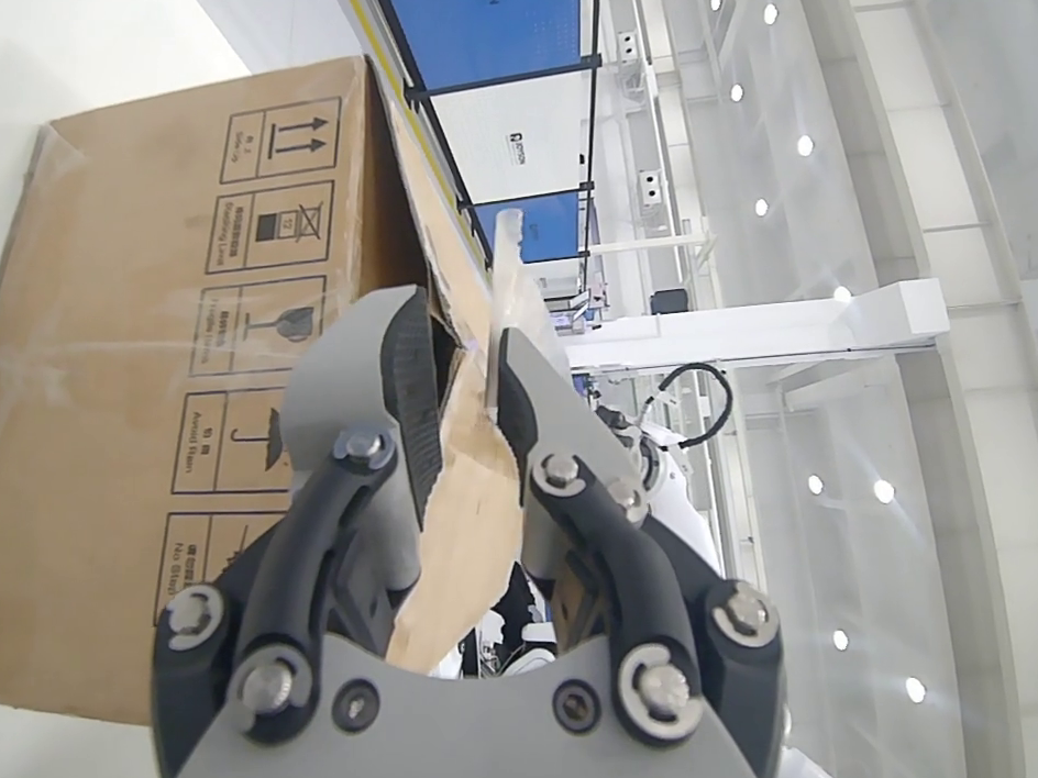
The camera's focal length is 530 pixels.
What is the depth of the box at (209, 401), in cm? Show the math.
Actual span ~ 23.1 cm
Endpoints: (127, 721), (296, 70)
Apparent span = sqrt((296 - 127)**2 + (721 - 70)**2) = 673 px
Depth = focal length * actual span / apparent span = 530 * 23.1 / 673 = 18.2 cm
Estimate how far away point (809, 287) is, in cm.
819.0
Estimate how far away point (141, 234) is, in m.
0.20
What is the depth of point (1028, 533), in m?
5.77
